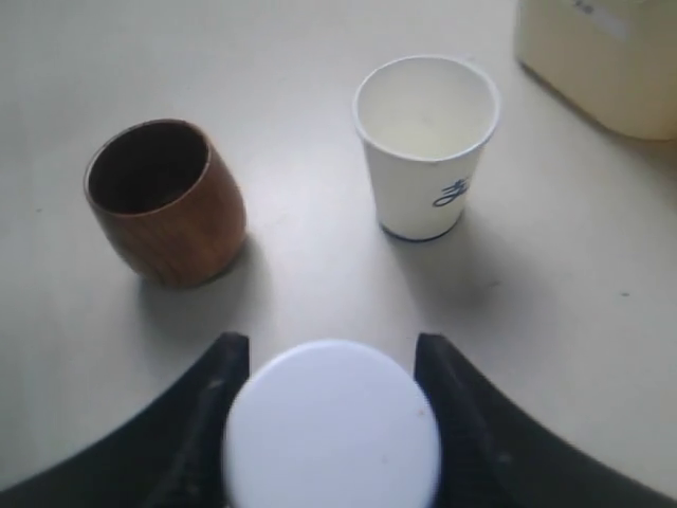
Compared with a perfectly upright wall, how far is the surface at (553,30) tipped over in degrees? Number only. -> 4
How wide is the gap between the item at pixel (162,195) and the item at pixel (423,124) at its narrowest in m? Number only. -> 0.071
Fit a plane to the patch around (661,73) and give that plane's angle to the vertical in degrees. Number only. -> 6
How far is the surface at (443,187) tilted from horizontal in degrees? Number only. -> 80
